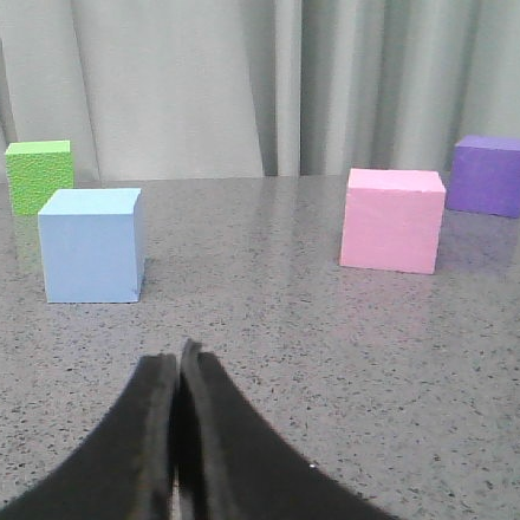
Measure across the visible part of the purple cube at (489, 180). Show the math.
Real span ≈ 6.9 cm
Edges: (485, 212), (495, 138)
Span in pixels = √((495 − 485)² + (212 − 138)²) = 75 px
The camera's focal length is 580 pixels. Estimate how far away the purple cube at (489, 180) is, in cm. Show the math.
Distance from the camera = focal length × real span / span in pixels = 580 × 6.9 / 75 = 53.4 cm
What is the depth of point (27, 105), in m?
0.648
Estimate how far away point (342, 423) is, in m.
0.256
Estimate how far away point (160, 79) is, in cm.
65.8
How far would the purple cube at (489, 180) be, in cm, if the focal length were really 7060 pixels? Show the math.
Distance from the camera = focal length × real span / span in pixels = 7060 × 6.9 / 75 = 649.5 cm
